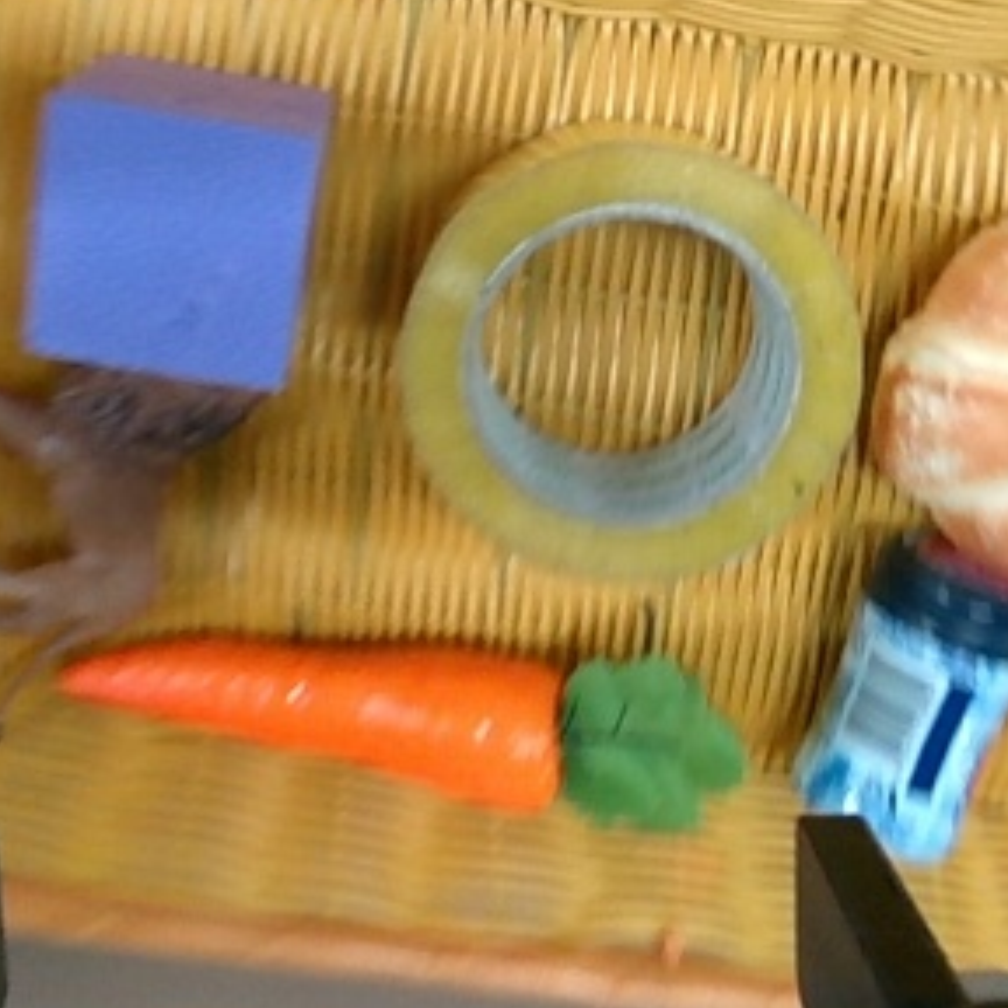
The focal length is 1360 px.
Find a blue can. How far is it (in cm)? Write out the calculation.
Pixel: (929, 694)
Edge pixels: (842, 666), (995, 736)
Span in pixels = sqrt((995 - 842)^2 + (736 - 666)^2) = 168 px
Physical span: about 4.2 cm
Distance from the camera = focal length * physical span / span in pixels = 1360 * 4.2 / 168 = 34.0 cm
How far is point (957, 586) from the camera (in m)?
0.355
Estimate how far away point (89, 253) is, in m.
0.302
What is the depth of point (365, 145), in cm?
36.0
